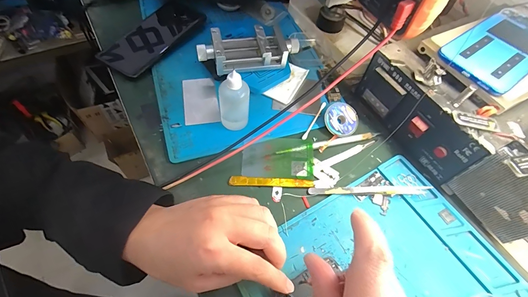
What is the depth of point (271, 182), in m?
0.32
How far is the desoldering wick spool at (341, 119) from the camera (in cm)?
36.2
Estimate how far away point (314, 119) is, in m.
0.36
